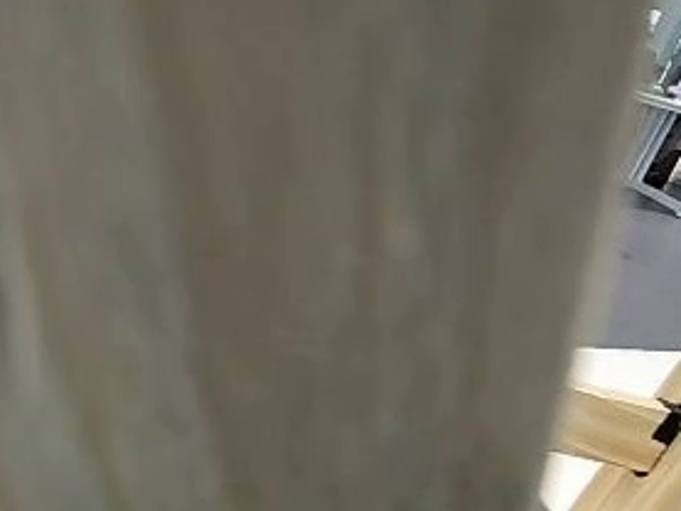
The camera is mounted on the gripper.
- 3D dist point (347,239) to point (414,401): 1.2 centimeters
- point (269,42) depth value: 4.5 centimeters
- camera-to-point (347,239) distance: 4.7 centimeters
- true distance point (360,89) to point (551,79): 1.1 centimeters
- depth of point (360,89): 4.5 centimeters
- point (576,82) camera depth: 4.6 centimeters
